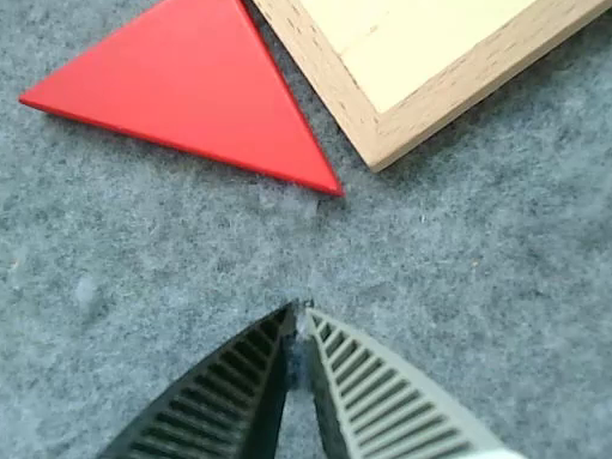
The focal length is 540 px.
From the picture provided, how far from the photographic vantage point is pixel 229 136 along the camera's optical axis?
13.9 centimetres

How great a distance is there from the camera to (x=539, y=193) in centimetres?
12.6

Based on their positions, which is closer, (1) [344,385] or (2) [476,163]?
(1) [344,385]

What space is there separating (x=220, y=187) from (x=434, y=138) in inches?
2.28

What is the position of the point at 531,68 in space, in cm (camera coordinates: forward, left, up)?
(12.9, -5.4, 3.9)

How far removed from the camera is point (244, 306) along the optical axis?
14.4 cm

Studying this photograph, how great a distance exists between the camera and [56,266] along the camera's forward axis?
6.31 inches

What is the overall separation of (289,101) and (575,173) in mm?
71

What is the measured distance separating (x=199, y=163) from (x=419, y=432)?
9.5 cm

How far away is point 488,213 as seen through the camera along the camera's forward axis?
5.07 inches

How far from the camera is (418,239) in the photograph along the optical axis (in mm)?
133

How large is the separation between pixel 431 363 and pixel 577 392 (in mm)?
33

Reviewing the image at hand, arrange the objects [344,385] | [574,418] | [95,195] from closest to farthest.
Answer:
1. [344,385]
2. [574,418]
3. [95,195]

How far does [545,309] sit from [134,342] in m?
0.11

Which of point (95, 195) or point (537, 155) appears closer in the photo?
point (537, 155)

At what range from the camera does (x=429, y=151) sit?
0.439ft

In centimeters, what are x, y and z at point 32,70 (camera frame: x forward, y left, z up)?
(16.7, 8.1, 4.7)

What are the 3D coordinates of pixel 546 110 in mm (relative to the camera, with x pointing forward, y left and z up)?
(127, -57, 28)

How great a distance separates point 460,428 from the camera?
84 millimetres

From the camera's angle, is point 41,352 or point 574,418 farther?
point 41,352

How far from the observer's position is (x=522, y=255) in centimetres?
12.6

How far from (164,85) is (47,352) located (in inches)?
3.28

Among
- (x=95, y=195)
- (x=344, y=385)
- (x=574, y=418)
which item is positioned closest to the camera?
(x=344, y=385)
